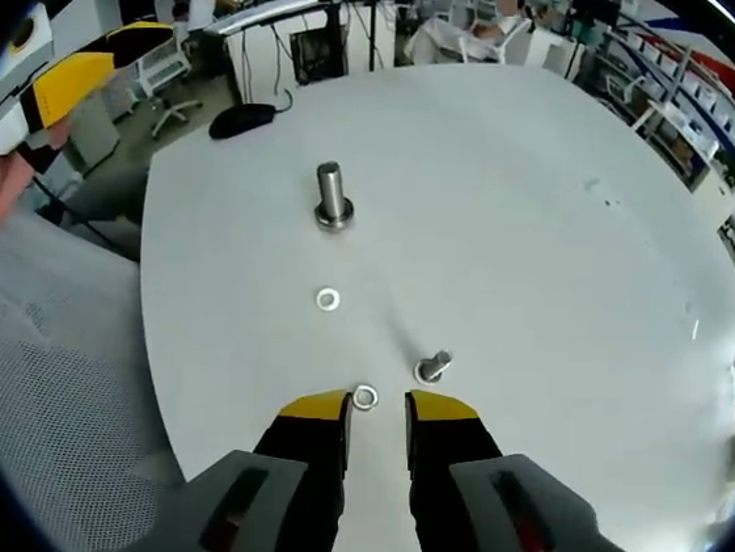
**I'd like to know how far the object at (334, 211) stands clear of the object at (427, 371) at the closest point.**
Approx. 0.131 m

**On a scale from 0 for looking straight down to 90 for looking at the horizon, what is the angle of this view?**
Approx. 29 deg

